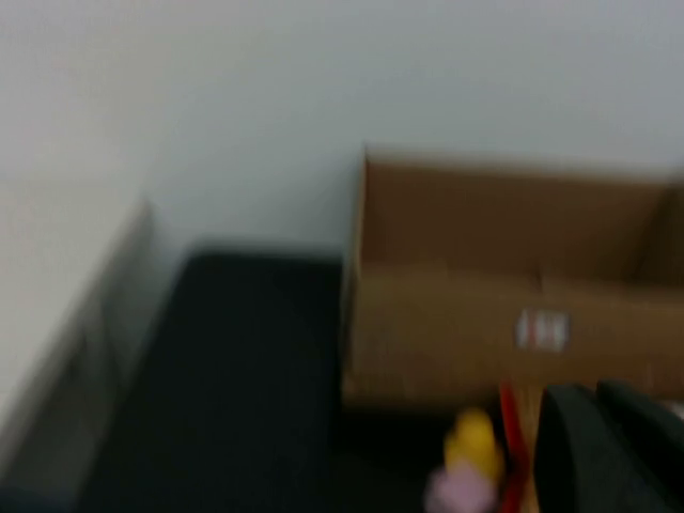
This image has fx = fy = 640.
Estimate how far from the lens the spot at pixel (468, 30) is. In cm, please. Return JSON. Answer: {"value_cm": 57.9}
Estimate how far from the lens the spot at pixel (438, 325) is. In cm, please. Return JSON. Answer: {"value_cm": 47.6}
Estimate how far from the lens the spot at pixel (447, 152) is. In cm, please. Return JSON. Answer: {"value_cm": 64.9}
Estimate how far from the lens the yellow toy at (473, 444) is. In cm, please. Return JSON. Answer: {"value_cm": 48.9}
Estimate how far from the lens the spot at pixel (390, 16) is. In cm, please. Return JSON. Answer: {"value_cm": 57.5}
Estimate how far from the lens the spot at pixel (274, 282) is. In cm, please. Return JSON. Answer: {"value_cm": 69.1}
